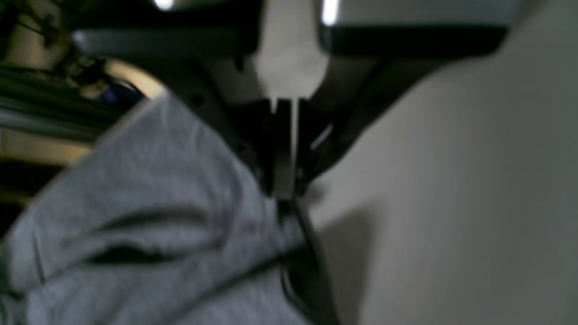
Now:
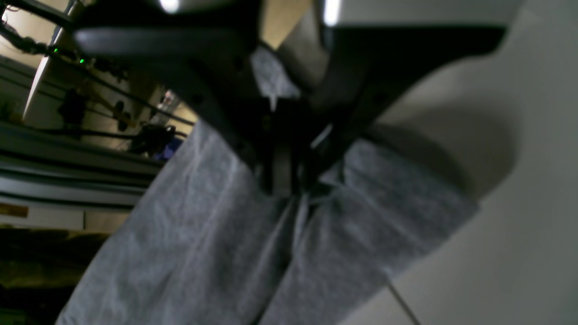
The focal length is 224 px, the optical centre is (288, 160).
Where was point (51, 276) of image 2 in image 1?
out of view
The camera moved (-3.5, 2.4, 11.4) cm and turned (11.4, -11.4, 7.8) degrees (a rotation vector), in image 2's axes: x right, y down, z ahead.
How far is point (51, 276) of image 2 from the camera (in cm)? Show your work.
Same point in image 1: out of view, so can't triangulate
Depth ≈ 72.6 cm
